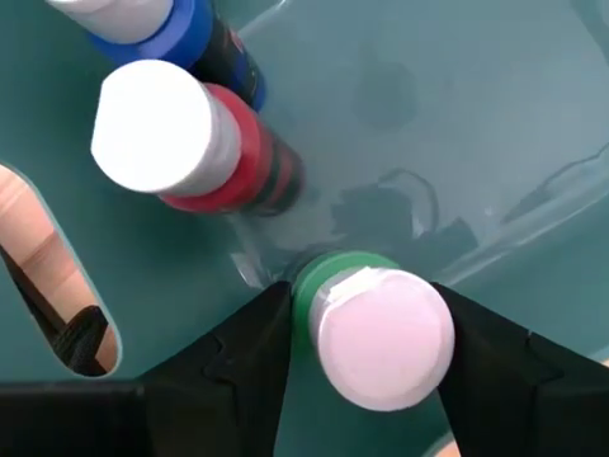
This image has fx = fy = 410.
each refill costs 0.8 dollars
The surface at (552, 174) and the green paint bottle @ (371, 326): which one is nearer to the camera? green paint bottle @ (371, 326)
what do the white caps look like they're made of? plastic
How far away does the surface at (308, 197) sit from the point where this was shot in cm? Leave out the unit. 17.8
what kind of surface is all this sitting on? a smooth, shiny dark teal surface
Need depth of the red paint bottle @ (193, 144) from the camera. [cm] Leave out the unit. 8.4
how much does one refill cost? one refill costs 0.8 dollars.
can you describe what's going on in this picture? a black gripper is closed around a bottle with a white cap and a green band. two more white-capped bottles, one with a red band and one with a blue band, stand in a diagonal row toward the top left. there's also a rounded slot on the left with something tan and black visible through it.
